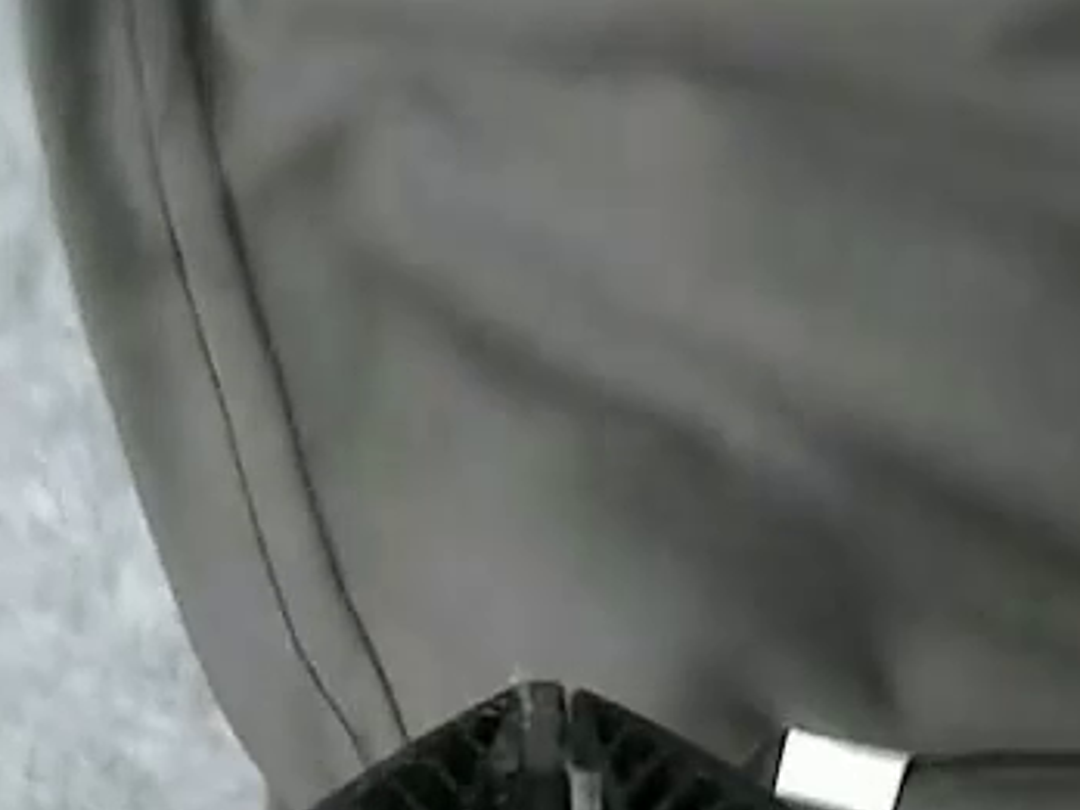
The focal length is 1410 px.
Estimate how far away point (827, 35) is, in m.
0.144
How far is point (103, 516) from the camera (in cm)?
17.0
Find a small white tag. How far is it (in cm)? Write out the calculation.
Position in the image: (839, 774)
Endpoints: (776, 764), (900, 791)
Size in the image = sqrt((900 - 776)^2 + (791 - 764)^2) = 127 px
True size: about 1.4 cm
Distance = focal length * true size / size in the image = 1410 * 1.4 / 127 = 15.5 cm
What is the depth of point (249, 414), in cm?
16.0
